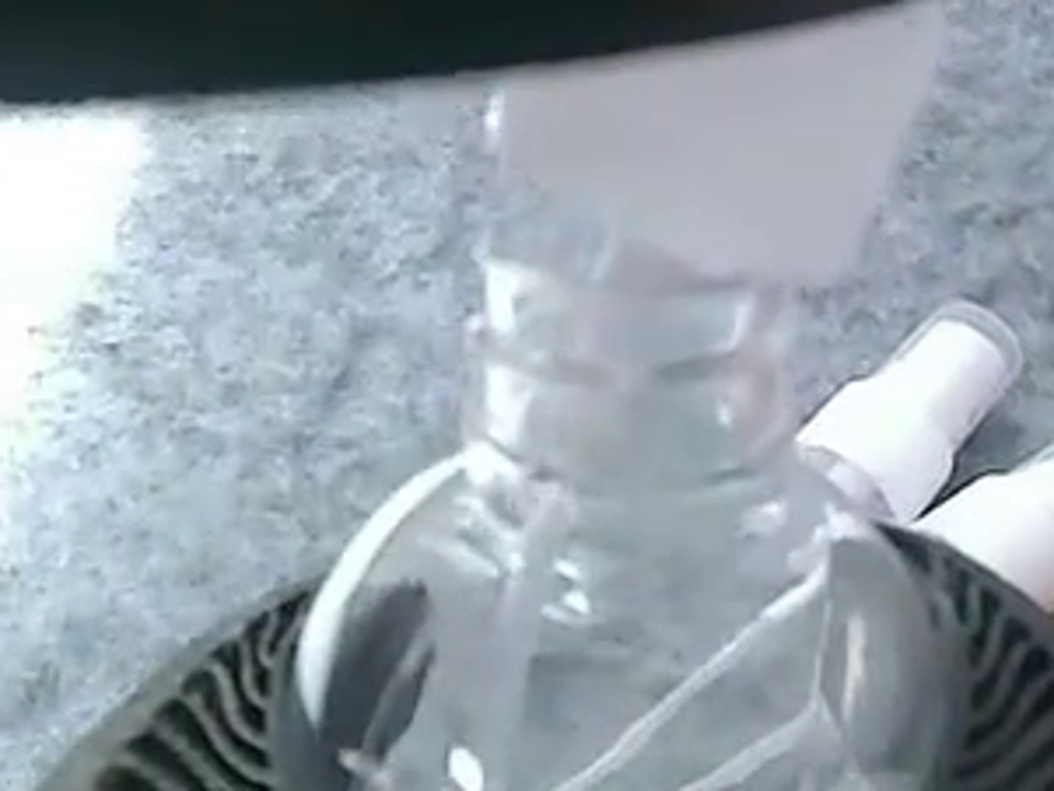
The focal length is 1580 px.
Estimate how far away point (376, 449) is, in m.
0.270
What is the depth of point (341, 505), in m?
0.262
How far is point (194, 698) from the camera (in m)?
0.103
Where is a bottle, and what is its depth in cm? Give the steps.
Position in the image: (621, 680)
Edge pixels: (302, 638), (943, 638)
Apparent size = 943 − 302 = 641 px
Actual size ≈ 4.4 cm
Depth = focal length × actual size ÷ apparent size = 1580 × 4.4 ÷ 641 = 10.8 cm
